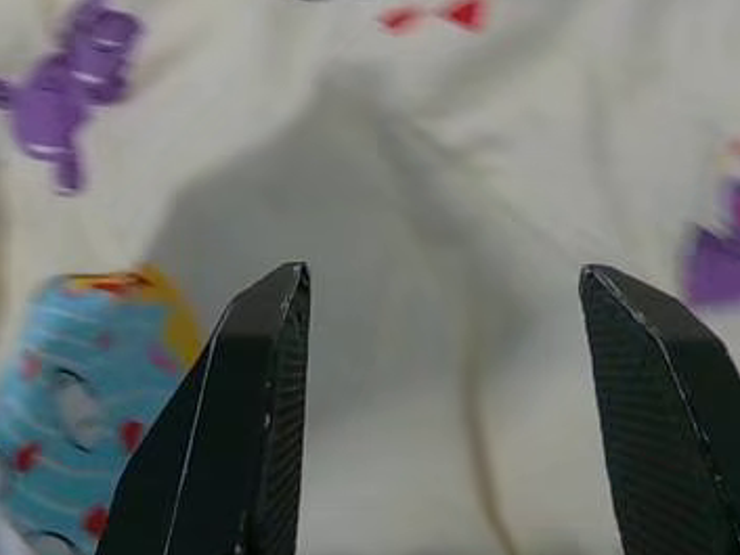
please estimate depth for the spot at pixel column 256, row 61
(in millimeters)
428

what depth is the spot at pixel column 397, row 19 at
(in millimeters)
409

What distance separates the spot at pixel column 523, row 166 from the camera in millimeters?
365

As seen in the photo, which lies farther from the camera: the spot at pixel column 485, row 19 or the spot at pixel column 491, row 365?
spot at pixel column 485, row 19

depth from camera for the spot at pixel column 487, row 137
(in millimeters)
374

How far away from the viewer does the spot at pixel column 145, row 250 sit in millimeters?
388

